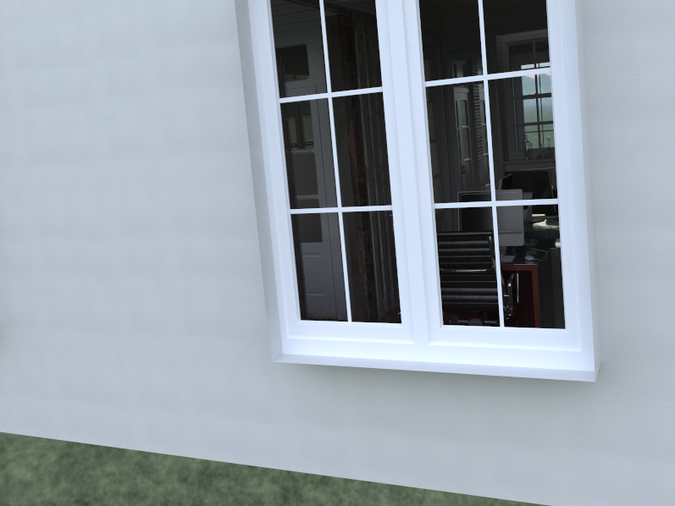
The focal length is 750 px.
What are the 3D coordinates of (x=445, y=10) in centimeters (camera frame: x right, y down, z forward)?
(123, -277, 847)

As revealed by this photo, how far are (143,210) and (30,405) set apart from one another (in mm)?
1649

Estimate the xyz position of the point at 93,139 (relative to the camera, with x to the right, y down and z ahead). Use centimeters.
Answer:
(-141, -66, 424)

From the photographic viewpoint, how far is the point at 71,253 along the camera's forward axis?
4468 millimetres

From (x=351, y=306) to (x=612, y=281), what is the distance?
3964mm

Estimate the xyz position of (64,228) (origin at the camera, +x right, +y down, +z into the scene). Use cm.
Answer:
(-164, -14, 445)

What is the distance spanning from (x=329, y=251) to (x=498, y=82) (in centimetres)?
321

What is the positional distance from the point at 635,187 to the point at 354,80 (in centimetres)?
363

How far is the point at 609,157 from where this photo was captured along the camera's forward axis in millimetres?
3164

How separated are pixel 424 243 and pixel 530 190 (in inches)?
157

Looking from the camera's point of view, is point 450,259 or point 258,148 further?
point 450,259

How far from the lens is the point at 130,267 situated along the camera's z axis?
430 cm

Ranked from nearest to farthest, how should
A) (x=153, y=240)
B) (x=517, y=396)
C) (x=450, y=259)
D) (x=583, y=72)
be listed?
(x=583, y=72), (x=517, y=396), (x=153, y=240), (x=450, y=259)

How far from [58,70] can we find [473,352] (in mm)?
2821

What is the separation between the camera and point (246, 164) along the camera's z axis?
387cm

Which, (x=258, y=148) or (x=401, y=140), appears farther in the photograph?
(x=258, y=148)

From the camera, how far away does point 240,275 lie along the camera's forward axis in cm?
401

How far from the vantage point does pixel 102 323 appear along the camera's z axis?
4.47m

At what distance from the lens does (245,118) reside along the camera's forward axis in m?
3.82

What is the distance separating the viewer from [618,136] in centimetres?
313

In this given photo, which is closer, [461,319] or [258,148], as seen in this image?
[258,148]

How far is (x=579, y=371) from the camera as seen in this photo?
3.25m

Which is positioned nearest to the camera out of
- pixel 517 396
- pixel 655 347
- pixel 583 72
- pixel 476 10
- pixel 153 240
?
pixel 583 72
